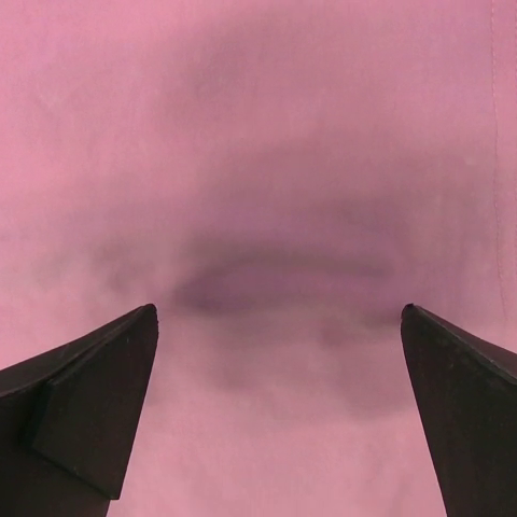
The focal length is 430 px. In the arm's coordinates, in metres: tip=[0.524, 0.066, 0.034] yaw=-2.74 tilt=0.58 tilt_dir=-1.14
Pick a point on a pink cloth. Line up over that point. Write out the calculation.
Pink cloth: pixel (367, 153)
Going straight down, the gripper lands at: (279, 302)
Error right in the image ~ 0.030 m
Error up in the image ~ 0.056 m
Image right, in the arm's axes = (cos(yaw), sin(yaw)) = (cos(-2.74), sin(-2.74)) = (-0.920, -0.391)
Image up, in the arm's axes = (-sin(yaw), cos(yaw)) = (0.391, -0.920)
Move = error right * image right + error up * image up = 0.030 * (-0.920, -0.391) + 0.056 * (0.391, -0.920) = (-0.006, -0.063) m
New position = tip + move = (0.524, 0.066) + (-0.006, -0.063) = (0.518, 0.003) m
Distance to move = sqrt((-0.006)**2 + (-0.063)**2) = 0.063 m
Lined up to begin with (within 0.02 m)? 0.063 >= 0.02, so no
